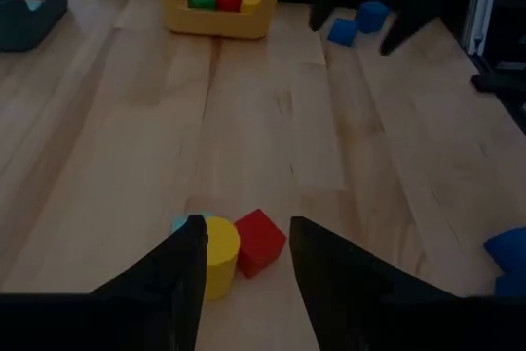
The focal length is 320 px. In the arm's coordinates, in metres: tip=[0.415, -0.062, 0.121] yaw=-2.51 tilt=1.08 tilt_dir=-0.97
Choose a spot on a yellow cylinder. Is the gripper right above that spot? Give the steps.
Yellow cylinder: pixel (221, 251)
Spot straight below the gripper: (231, 333)
Offset right in the image ≈ -0.008 m
Offset up in the image ≈ 0.023 m
Image right, in the arm's axes = (cos(yaw), sin(yaw)) = (cos(-2.51), sin(-2.51)) = (-0.807, -0.590)
Image up, in the arm's axes = (-sin(yaw), cos(yaw)) = (0.590, -0.807)
Move = offset right × image right + offset up × image up = -0.008 × (-0.807, -0.590) + 0.023 × (0.590, -0.807) = (0.020, -0.014) m
Target = tip + move = (0.415, -0.062) + (0.020, -0.014) = (0.435, -0.076) m
Distance to move = √(0.020² + (-0.014)²) = 0.024 m
Lined up (within 0.02 m)? 0.024 ≥ 0.02, so no
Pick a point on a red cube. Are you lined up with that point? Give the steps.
Red cube: pixel (258, 240)
Spot straight below the gripper: (231, 333)
Offset right in the image ≈ 0.016 m
Offset up in the image ≈ 0.046 m
Image right, in the arm's axes = (cos(yaw), sin(yaw)) = (cos(-2.51), sin(-2.51)) = (-0.807, -0.590)
Image up, in the arm's axes = (-sin(yaw), cos(yaw)) = (0.590, -0.807)
Move = offset right × image right + offset up × image up = 0.016 × (-0.807, -0.590) + 0.046 × (0.590, -0.807) = (0.014, -0.047) m
Target = tip + move = (0.415, -0.062) + (0.014, -0.047) = (0.429, -0.109) m
Distance to move = √(0.014² + (-0.047)²) = 0.049 m
Lined up (within 0.02 m)? 0.049 ≥ 0.02, so no
